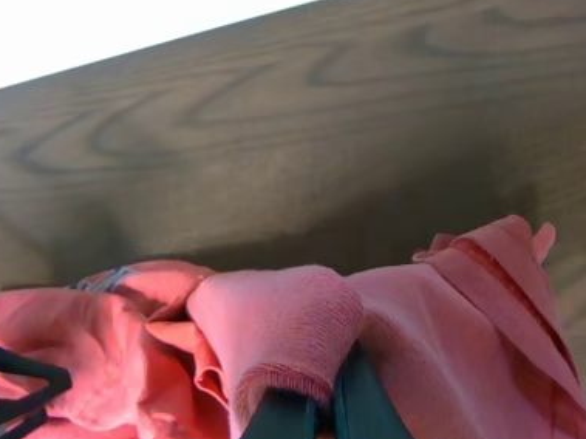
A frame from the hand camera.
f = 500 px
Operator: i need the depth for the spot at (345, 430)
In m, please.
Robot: 0.064 m.
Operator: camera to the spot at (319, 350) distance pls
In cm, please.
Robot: 7.9 cm.
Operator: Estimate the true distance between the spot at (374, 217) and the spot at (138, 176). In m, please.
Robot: 0.236 m.
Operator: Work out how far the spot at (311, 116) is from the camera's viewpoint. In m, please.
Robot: 0.454 m.
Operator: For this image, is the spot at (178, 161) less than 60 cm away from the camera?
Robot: Yep.
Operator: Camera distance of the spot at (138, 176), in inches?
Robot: 19.4 in.
